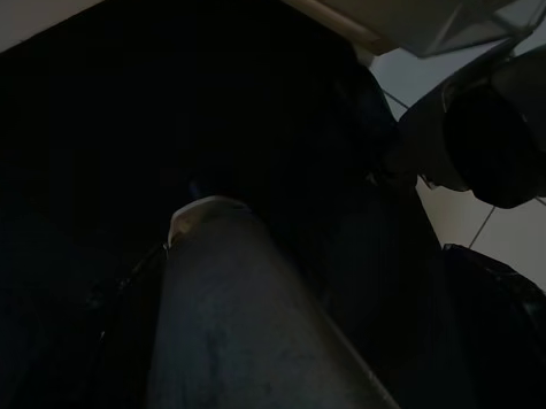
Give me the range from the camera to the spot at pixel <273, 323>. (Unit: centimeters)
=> ~13.0 centimeters
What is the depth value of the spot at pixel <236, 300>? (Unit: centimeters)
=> ~14.1 centimeters
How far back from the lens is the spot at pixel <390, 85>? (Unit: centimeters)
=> ~64.6 centimeters
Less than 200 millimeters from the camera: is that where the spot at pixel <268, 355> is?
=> Yes
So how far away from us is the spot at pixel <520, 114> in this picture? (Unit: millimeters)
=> ~273 millimeters
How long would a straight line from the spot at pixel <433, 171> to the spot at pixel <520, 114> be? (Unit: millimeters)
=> ~122 millimeters
